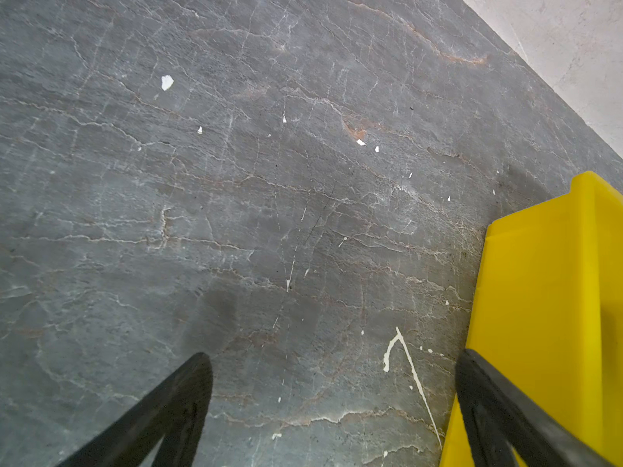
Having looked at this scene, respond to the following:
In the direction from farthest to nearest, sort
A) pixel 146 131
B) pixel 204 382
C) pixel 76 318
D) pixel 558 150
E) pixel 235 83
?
pixel 558 150, pixel 235 83, pixel 146 131, pixel 76 318, pixel 204 382

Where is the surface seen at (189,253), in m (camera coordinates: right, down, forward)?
(-0.062, 0.009, 0.143)

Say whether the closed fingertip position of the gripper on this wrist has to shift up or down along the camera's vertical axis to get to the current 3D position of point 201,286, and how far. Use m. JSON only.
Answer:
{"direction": "up", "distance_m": 0.023}

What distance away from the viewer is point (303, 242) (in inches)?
6.37

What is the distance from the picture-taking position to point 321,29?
21.2cm

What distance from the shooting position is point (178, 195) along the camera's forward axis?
149mm

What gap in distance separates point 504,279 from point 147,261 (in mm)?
215

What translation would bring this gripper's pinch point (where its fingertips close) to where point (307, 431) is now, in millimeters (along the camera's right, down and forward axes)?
(-10, 46, 42)

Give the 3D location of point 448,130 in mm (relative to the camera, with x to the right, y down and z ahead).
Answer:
(127, -88, 227)

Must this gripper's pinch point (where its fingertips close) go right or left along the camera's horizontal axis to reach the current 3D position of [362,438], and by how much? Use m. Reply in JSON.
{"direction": "right", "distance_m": 0.020}

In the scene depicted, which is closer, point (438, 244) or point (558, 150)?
point (438, 244)

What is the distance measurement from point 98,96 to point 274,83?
0.327 ft

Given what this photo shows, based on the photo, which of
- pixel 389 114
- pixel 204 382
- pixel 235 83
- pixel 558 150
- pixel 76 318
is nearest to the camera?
pixel 204 382

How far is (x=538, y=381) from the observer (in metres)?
0.12

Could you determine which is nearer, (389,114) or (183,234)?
(183,234)

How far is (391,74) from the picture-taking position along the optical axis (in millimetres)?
223

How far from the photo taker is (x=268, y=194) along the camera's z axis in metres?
0.16

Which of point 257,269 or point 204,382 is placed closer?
point 204,382

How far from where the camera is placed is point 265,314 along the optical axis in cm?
14.6

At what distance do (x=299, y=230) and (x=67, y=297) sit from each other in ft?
0.36

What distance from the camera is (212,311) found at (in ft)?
0.46

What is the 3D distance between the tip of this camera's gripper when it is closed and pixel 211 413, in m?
0.07

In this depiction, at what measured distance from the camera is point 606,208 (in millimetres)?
155

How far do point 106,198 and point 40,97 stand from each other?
0.191 ft

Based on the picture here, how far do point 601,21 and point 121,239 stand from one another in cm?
49.0

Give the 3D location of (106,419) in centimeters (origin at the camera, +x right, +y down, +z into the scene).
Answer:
(-8.4, 7.2, 11.9)

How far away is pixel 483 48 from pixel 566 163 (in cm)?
16.0
